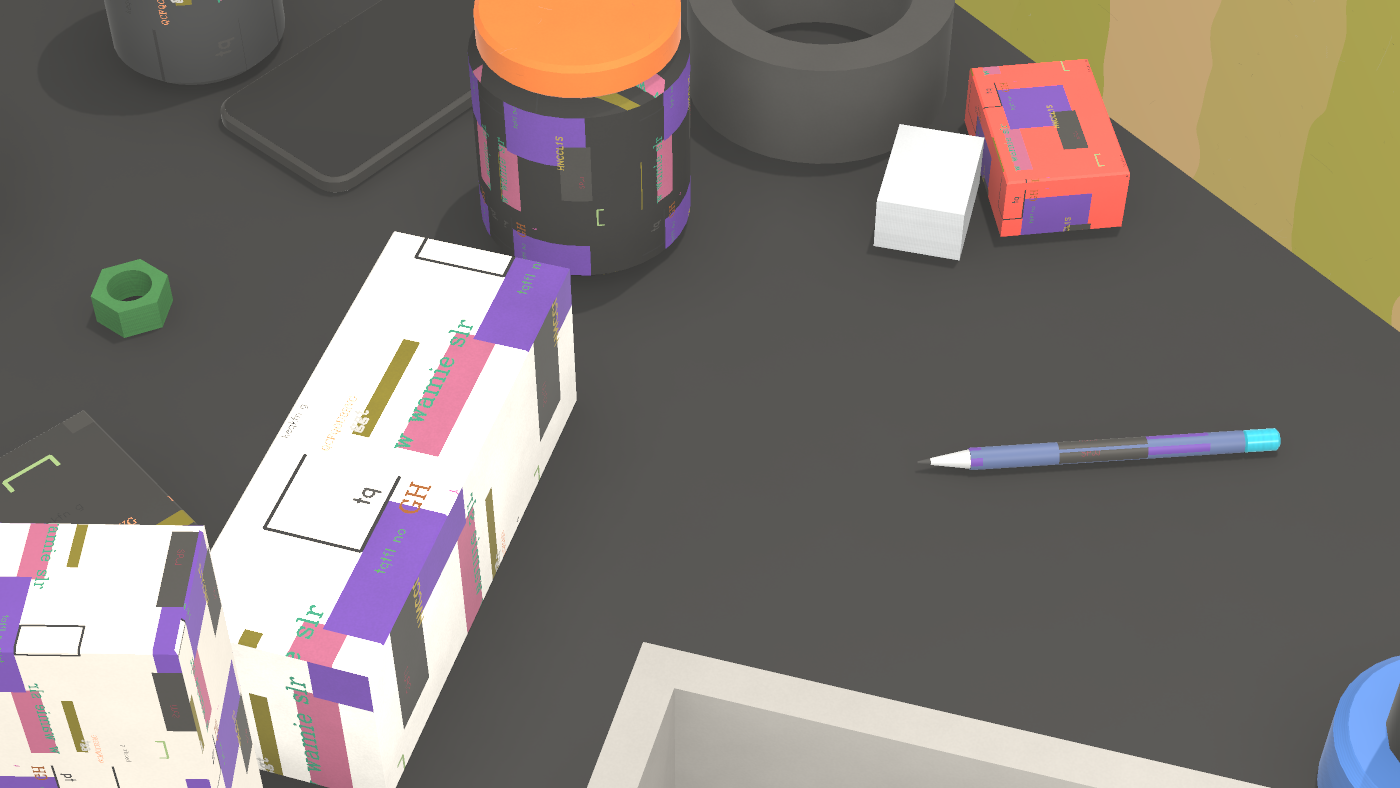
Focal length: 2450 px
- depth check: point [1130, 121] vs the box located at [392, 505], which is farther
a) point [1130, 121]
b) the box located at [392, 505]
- a)
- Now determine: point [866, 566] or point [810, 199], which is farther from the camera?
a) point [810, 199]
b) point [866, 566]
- a)
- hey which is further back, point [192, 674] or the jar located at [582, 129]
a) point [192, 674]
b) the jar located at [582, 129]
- b)
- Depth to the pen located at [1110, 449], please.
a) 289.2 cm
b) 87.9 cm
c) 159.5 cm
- b)
